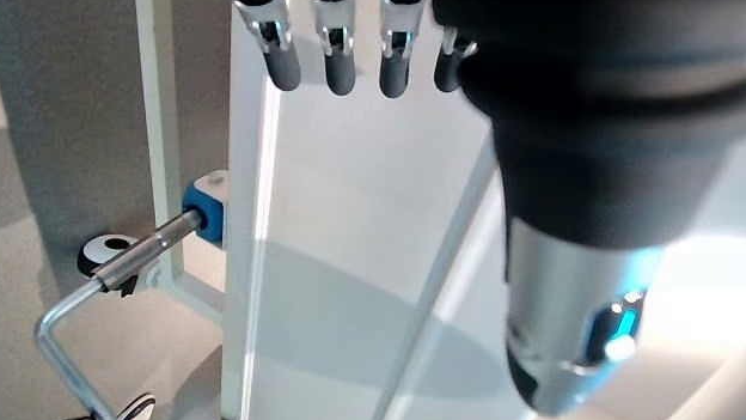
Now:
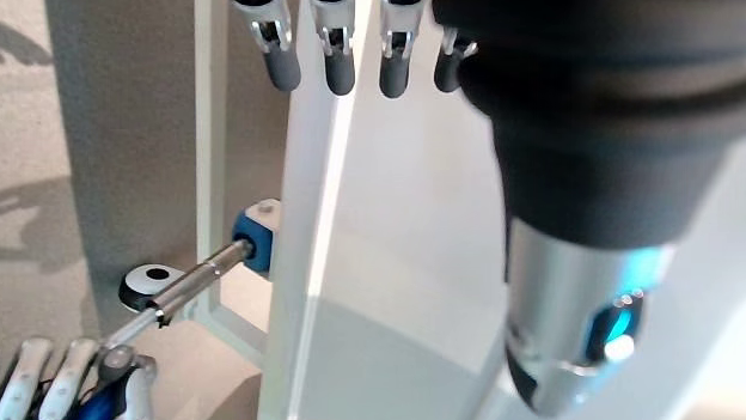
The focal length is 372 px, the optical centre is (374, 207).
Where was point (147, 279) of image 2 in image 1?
[105, 249]
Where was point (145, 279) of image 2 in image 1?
[103, 249]
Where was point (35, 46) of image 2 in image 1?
out of view
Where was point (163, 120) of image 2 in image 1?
[109, 84]
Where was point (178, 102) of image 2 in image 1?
[125, 64]
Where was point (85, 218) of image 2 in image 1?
[33, 189]
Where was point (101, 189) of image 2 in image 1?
[47, 158]
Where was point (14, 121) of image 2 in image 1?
out of view
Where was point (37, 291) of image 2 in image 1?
out of view
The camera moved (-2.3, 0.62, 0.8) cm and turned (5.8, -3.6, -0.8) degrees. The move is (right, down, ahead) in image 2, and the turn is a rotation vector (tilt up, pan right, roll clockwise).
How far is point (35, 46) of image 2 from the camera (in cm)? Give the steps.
In image 1: out of view, so can't triangulate
Depth: about 39.9 cm
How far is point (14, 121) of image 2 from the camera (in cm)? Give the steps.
In image 1: out of view, so can't triangulate
Depth: about 41.0 cm
